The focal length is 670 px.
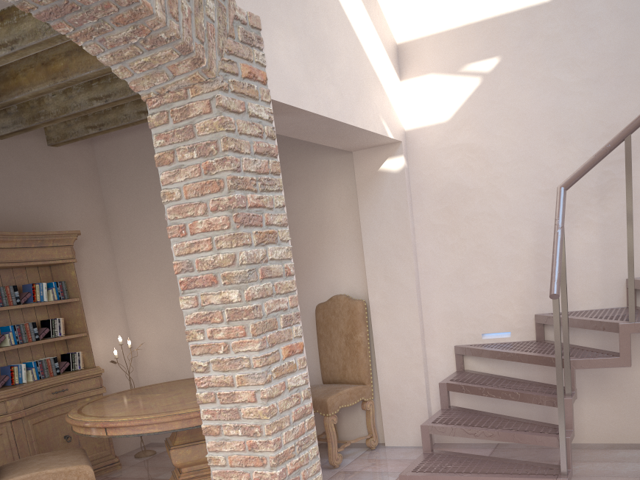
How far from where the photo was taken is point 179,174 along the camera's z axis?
3.15 meters

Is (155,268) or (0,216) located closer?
(0,216)

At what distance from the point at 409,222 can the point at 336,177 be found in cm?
71

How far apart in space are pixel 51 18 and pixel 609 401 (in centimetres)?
389

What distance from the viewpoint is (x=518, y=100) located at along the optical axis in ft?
15.7

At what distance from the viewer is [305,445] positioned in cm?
323

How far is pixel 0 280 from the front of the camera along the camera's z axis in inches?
206

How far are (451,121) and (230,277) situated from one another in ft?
8.26

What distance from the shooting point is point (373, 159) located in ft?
16.9

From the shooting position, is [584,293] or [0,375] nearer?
[584,293]

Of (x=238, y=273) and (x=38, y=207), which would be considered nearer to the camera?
(x=238, y=273)

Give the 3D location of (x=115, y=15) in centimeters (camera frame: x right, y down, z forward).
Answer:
(-74, -78, 276)

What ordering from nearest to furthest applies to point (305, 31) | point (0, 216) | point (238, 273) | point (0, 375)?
point (238, 273), point (305, 31), point (0, 375), point (0, 216)

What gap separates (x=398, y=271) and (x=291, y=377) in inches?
80.2

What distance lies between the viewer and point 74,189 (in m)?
6.14

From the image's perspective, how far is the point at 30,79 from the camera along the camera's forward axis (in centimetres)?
453

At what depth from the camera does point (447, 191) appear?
4.99 meters

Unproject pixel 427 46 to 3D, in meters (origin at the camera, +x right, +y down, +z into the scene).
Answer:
(0.74, -1.27, 5.05)

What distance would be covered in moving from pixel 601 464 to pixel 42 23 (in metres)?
3.98

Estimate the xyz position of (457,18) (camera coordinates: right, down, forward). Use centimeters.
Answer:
(92, -141, 496)

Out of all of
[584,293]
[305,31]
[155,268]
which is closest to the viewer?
[305,31]

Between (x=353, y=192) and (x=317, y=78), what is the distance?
4.91 feet

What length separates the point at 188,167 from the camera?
3.13 m
